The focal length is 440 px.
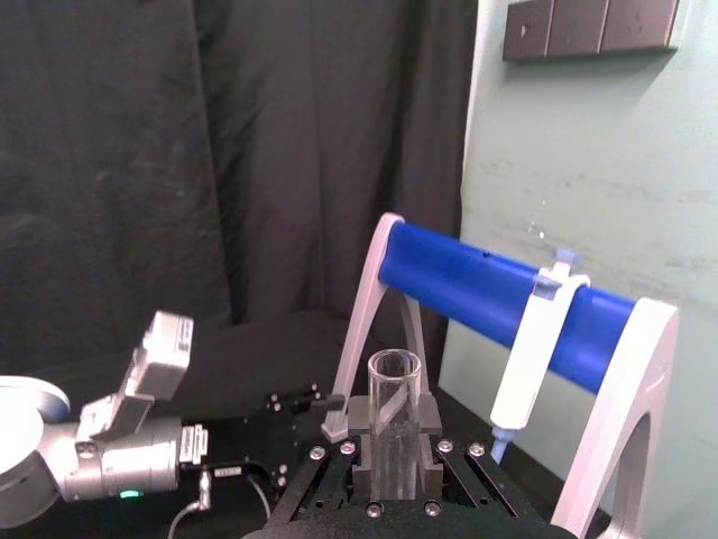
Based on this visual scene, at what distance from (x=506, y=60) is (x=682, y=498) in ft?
2.52

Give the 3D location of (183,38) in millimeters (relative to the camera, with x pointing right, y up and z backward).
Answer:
(-243, 323, -610)

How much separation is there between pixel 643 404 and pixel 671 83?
0.50 m

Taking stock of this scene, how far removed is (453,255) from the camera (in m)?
0.42

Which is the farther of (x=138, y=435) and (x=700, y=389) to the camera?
(x=700, y=389)

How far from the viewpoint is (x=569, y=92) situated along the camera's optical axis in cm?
70.7

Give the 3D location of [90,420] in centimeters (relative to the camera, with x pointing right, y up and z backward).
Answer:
(-19.3, -10.8, -31.6)

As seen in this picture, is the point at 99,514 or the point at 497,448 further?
the point at 99,514

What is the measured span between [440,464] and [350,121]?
0.73 m

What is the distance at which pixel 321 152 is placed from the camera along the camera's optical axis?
79.3 centimetres

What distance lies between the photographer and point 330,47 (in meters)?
0.73

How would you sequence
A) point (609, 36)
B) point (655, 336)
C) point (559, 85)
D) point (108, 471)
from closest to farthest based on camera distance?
point (655, 336)
point (108, 471)
point (609, 36)
point (559, 85)

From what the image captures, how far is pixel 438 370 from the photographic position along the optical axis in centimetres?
114.3

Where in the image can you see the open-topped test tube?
(394,421)

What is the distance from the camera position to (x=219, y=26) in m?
0.65

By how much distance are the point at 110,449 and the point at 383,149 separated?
65.8 centimetres

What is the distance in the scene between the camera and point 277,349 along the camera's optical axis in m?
0.76

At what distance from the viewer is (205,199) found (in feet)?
2.34
